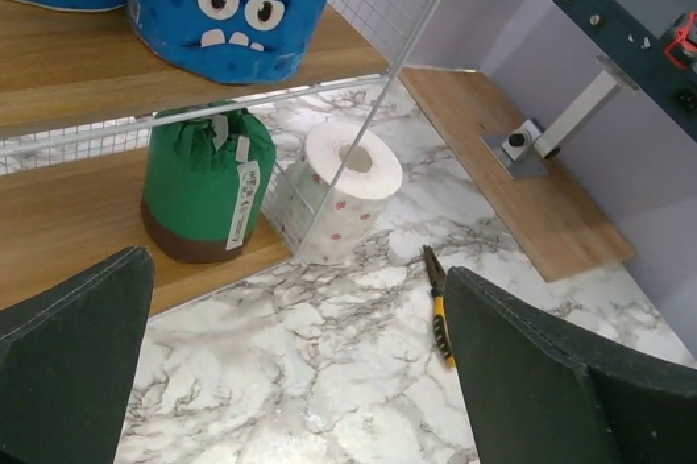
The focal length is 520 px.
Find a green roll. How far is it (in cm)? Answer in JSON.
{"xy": [210, 166], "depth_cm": 42.3}
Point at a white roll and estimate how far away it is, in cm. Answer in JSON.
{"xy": [370, 179], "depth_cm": 51.8}
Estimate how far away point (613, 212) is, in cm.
84.7
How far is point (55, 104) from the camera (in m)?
0.25
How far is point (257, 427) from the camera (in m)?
0.44
